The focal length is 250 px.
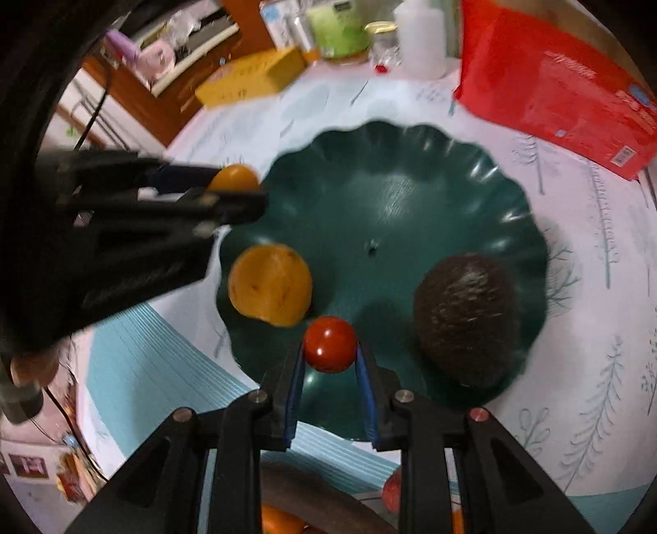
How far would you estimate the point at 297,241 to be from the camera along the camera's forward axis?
0.192 metres

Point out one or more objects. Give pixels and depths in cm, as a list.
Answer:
- red tomato (329, 344): 10.6 cm

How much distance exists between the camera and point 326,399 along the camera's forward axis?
0.474ft

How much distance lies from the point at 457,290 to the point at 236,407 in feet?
0.328

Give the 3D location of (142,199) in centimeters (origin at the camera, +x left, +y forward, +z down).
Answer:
(6.4, 6.6, -2.9)

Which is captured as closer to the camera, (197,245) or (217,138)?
(197,245)

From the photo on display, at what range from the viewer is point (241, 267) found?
0.464ft

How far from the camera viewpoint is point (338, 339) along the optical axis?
107 millimetres

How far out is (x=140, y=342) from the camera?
0.732 ft

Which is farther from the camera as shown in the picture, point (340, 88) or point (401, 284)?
point (340, 88)

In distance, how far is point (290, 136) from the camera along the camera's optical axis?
244mm

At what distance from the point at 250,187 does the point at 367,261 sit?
0.091 metres

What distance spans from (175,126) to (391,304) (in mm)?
1200

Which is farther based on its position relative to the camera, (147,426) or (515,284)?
(147,426)

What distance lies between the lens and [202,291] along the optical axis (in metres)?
0.213

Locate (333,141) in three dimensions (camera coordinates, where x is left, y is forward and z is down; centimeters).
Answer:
(-0.4, 19.3, -12.2)

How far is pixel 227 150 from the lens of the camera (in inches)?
10.63

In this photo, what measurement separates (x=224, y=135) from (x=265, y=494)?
1.312 ft
